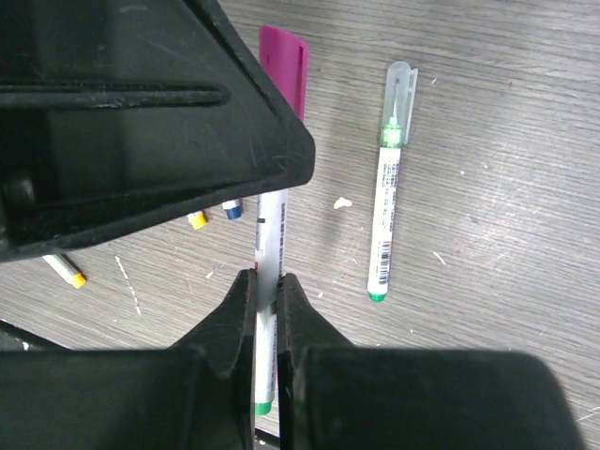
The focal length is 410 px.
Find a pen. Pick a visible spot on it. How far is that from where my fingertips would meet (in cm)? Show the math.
Where the fingertips would meet: pixel (266, 279), depth ≈ 14.9 cm
Pen: pixel (402, 77), depth ≈ 21.0 cm
Forward = object depth - fingertip depth = 21.0 - 14.9 = 6.1 cm
Right of the fingertips ≈ 7.0 cm
Down from the fingertips ≈ -9.7 cm
Distance = √(forward² + right² + down²) = √(6.1² + 7.0² + (-9.7)²) = 13.4 cm
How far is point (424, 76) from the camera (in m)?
0.212
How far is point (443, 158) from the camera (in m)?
0.221
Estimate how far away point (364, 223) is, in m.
0.244
